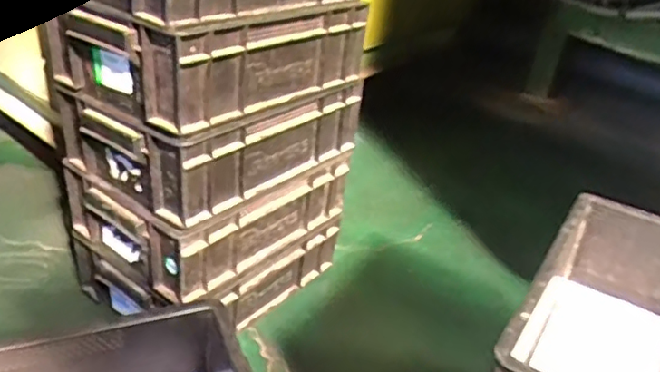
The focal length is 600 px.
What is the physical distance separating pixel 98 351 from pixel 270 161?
0.306m

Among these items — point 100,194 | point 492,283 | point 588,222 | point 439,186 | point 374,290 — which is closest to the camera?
point 588,222

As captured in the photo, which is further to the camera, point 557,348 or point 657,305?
point 557,348

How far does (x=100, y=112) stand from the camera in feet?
2.302

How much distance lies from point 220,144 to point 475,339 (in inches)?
19.56

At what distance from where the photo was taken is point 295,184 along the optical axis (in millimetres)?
852

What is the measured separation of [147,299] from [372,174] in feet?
2.034

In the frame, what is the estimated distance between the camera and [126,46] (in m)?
0.620

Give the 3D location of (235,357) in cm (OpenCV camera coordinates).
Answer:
(-8.8, 15.8, 55.9)

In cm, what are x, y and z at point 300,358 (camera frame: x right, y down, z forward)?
(-4.2, 24.7, 86.3)

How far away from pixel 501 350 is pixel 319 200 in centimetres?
50.7

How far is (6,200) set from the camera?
1101 mm

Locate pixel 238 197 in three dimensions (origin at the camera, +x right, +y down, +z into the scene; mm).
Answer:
(-112, 14, 742)

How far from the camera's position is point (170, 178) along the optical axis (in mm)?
680

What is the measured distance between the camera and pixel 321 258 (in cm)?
100.7

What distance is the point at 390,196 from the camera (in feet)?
4.120

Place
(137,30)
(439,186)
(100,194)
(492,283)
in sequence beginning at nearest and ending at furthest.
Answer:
(137,30), (100,194), (492,283), (439,186)

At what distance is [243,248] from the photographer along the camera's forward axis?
0.811m

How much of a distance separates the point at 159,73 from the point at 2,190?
26.74 inches

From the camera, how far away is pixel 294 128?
0.790 metres

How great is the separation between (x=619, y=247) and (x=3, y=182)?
1.058 meters

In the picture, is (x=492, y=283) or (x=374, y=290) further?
(x=492, y=283)

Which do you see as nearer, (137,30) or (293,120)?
(137,30)
